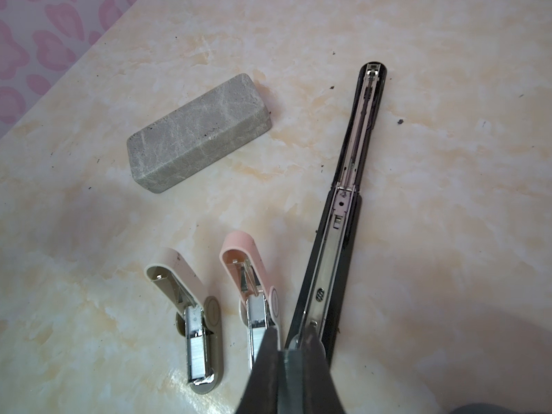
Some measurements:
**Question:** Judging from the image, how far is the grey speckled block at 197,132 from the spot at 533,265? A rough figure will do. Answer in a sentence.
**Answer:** The distance of the grey speckled block at 197,132 from the spot at 533,265 is about 32 centimetres.

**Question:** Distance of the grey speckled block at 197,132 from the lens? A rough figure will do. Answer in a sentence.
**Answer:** In this image, the depth of the grey speckled block at 197,132 is roughly 25 centimetres.

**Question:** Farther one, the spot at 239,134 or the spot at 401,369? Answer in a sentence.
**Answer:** Depth comparison of the spot at 239,134 and the spot at 401,369: the farther is the spot at 239,134.

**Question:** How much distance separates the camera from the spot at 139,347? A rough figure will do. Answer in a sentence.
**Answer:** The spot at 139,347 has a depth from the camera of 22 centimetres.

